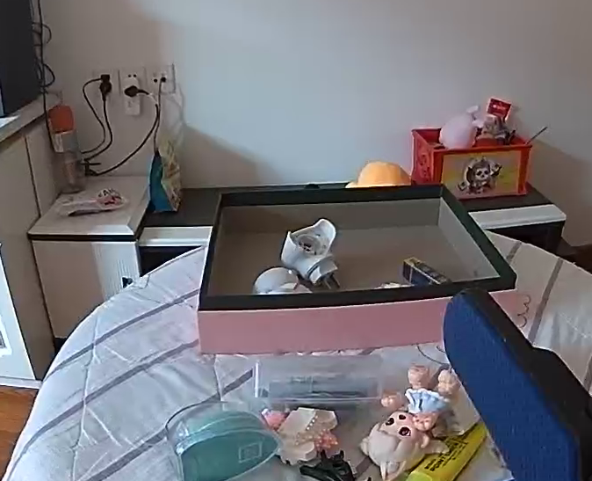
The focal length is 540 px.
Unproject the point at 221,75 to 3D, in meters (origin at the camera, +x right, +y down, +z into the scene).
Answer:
(-0.220, -0.494, 1.560)

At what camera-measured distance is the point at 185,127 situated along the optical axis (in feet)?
5.308

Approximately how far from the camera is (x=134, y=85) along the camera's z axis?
154.7cm

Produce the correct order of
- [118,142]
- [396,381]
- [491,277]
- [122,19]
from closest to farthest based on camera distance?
[396,381], [491,277], [122,19], [118,142]

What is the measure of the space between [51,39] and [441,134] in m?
1.247

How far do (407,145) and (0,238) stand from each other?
1235 millimetres

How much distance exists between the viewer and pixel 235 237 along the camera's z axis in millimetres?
658

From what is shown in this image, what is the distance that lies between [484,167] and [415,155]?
251mm

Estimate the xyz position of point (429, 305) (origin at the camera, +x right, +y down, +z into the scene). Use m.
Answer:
(0.116, 0.059, 0.463)

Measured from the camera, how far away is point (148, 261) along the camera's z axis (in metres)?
1.398

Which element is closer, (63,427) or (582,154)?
(63,427)

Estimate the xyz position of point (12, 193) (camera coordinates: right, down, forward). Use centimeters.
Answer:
(-71.0, -10.0, 122.9)

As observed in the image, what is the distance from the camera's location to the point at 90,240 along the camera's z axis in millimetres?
1333

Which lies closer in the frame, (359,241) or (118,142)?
(359,241)

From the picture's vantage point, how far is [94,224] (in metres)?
1.362

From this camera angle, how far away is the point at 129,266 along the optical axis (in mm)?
1374

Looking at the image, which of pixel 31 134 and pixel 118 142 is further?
pixel 118 142

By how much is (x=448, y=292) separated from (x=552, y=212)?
1188 millimetres

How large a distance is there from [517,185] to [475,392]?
160.3 centimetres

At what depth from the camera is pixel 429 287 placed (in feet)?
1.510

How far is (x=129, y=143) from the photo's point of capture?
63.18 inches

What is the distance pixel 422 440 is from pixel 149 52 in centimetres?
145.9

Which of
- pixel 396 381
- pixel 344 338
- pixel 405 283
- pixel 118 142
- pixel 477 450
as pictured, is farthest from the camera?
pixel 118 142
